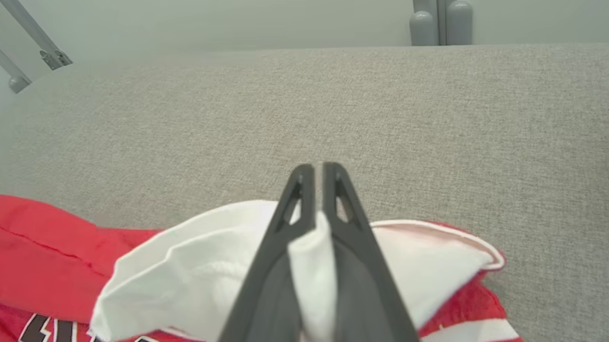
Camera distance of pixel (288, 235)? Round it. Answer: Approximately 0.08 m.
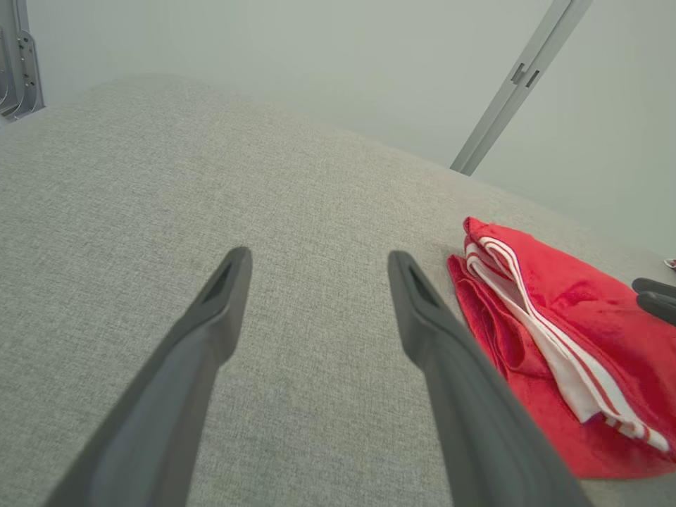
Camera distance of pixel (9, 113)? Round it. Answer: Approximately 0.65 m.
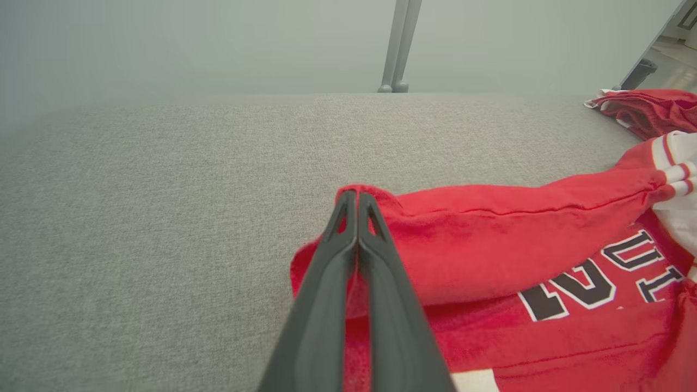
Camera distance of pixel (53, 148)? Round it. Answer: Approximately 0.23 m.
